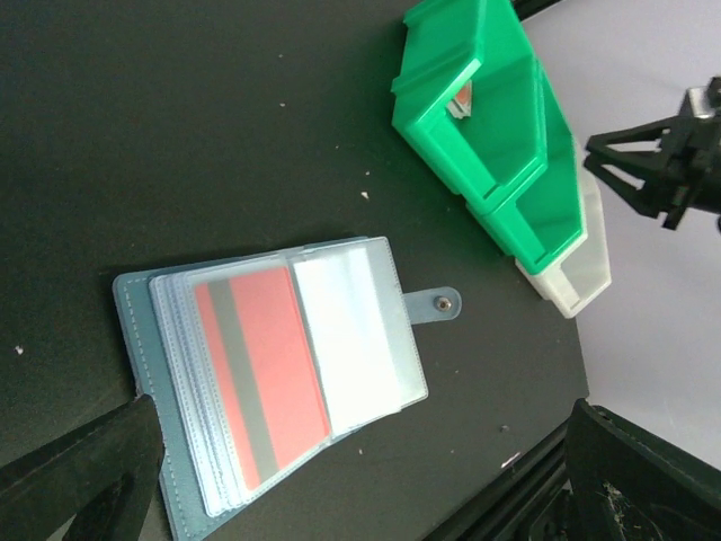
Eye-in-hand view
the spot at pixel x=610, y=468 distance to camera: 7.8 centimeters
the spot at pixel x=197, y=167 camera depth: 19.9 centimeters
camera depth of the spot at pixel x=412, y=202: 34.4 centimeters
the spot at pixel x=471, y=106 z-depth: 44.0 centimeters
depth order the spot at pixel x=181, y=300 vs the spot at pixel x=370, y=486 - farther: The spot at pixel x=370, y=486
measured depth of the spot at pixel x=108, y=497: 8.1 centimeters
